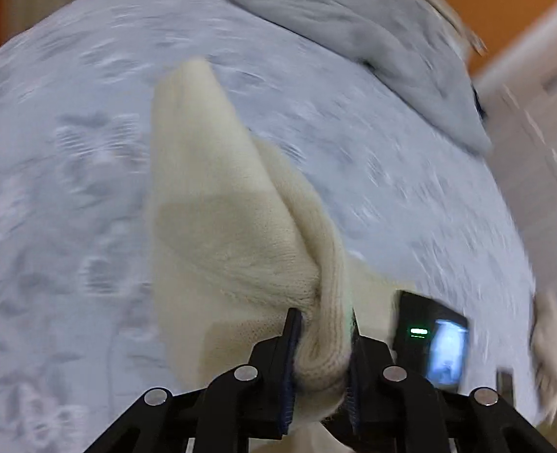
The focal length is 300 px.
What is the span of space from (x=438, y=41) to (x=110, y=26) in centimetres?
161.0

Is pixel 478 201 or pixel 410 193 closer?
pixel 410 193

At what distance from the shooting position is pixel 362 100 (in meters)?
0.757

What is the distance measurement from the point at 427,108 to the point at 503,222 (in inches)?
20.94

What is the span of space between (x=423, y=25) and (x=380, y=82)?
77.7 centimetres

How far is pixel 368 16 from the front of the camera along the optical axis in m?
1.058

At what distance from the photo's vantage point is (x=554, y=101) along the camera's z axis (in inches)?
51.45

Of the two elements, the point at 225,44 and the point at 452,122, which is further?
the point at 452,122

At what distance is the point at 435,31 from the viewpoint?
1259 millimetres

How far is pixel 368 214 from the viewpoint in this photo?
0.500 metres

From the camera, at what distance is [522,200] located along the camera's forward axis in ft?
4.890

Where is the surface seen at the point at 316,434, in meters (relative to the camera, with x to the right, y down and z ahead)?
(0.030, 0.205, 0.244)

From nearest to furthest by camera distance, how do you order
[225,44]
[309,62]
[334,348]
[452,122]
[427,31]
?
[334,348]
[225,44]
[309,62]
[452,122]
[427,31]

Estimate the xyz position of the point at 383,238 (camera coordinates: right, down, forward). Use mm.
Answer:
(178, 19, 487)

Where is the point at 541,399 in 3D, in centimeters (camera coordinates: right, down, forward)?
(74.3, 50.6, 50.4)

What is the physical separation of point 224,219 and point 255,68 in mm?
563

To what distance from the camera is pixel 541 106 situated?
141.9 cm

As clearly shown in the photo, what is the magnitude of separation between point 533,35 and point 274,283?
2.868 metres

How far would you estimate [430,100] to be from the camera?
985 mm

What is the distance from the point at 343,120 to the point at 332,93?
10.6cm

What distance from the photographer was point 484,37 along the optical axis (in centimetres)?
155.7

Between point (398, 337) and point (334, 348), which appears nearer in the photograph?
point (334, 348)

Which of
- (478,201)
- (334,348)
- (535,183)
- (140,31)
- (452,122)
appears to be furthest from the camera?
(535,183)
